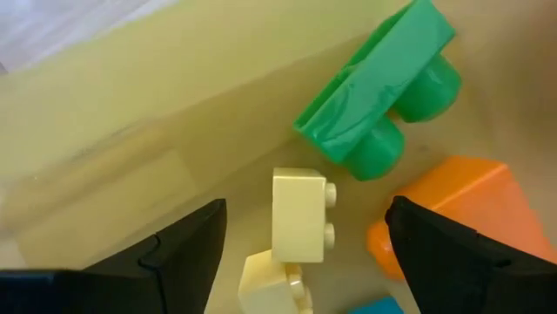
Prompt: in the cam frame, jaws up or down toward the green block at (397, 75)
Response: up

Prompt: Sideways move to line up with the orange block at (468, 190), please.
Response: 5.9 cm right

Prompt: Should you shift left or right to be lined up with the green block at (397, 75)?
Response: right

Prompt: Need the vertical delta between the gripper's pointing axis and the orange block at (468, 190) in tool coordinates.
Response: 1.0 cm up

Prompt: Distance from the end of the fingers to the pale yellow block at (305, 194), please.
Response: 1.0 cm

